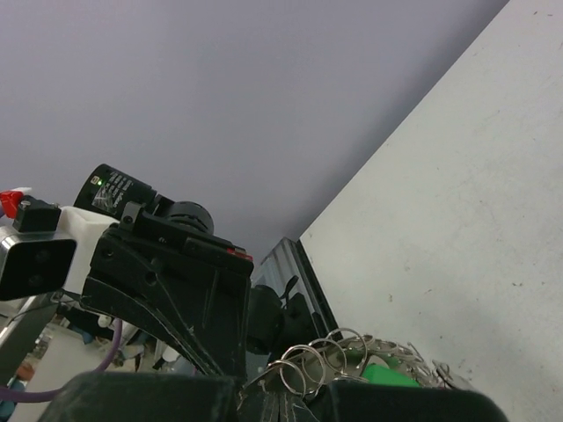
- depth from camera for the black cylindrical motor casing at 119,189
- 23.5 cm.
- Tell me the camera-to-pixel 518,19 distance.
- 52.2 cm.
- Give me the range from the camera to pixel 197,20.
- 58.3 cm.
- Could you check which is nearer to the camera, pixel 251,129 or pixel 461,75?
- Pixel 461,75.
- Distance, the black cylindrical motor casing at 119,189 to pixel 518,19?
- 61.8 cm.
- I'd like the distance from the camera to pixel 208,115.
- 66.5 cm.
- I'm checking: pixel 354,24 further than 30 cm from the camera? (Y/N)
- Y.
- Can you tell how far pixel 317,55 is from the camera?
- 64.7 cm.
